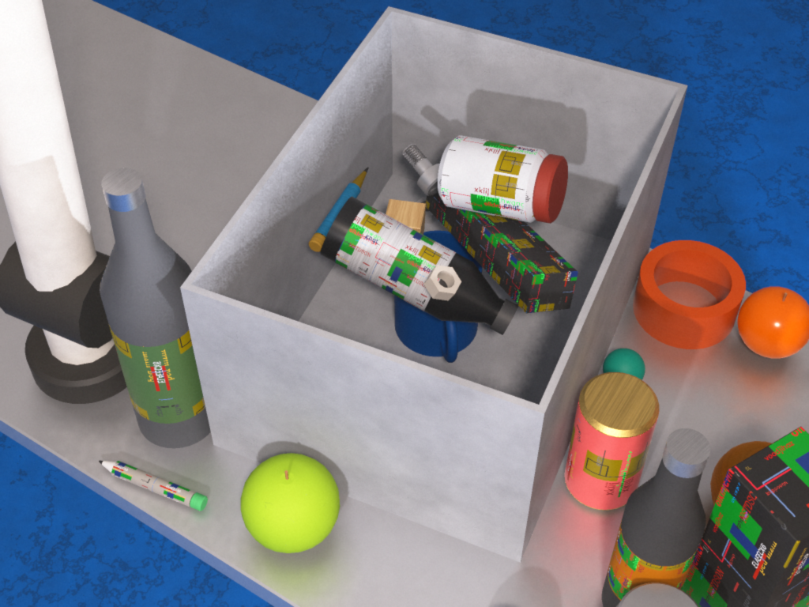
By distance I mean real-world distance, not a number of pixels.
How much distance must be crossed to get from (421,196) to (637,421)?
17.09 inches

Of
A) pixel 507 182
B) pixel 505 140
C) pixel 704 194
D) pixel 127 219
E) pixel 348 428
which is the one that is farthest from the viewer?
pixel 704 194

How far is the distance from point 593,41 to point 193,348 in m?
1.809

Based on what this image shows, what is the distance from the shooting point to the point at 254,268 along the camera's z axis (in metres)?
1.042

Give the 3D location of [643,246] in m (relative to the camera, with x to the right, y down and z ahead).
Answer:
(0.237, -0.057, 1.181)

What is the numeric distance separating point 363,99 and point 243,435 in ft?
1.144

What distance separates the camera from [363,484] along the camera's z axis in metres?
1.035

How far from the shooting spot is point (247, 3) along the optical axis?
269.3cm

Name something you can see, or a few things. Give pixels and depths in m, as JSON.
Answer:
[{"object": "nut", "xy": [447, 277], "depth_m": 1.026}, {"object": "jar", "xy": [502, 179], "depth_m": 1.048}]

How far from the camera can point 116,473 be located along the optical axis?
1.065 metres

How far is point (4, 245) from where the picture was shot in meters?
1.260

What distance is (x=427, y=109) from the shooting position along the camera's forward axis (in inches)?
48.69

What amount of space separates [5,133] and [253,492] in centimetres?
34.6

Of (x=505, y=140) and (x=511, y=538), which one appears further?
(x=505, y=140)

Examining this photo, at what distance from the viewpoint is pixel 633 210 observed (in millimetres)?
988

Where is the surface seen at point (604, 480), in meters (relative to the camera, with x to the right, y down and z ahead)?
(0.170, 0.151, 1.014)

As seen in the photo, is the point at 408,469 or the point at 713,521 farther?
the point at 408,469

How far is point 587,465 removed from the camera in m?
1.010
